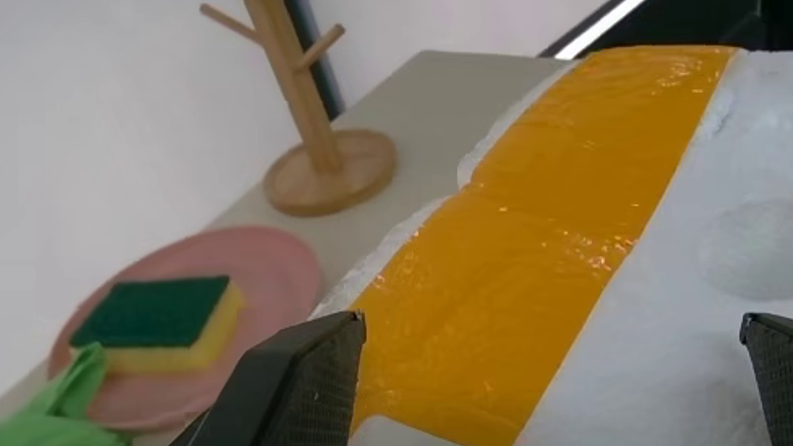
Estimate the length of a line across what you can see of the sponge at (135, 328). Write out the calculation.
True span ≈ 11.6 cm
Endpoints: (71, 333), (238, 321)
Span in pixels = sqrt((238 - 71)^2 + (333 - 321)^2) = 167 px
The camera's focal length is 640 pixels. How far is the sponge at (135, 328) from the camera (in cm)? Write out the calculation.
Depth = focal length * true span / span in pixels = 640 * 11.6 / 167 = 44.5 cm
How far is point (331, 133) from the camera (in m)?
0.580
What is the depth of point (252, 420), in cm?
6.8
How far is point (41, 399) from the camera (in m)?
0.391
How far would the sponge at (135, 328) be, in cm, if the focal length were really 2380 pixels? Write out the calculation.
Depth = focal length * true span / span in pixels = 2380 * 11.6 / 167 = 165.3 cm
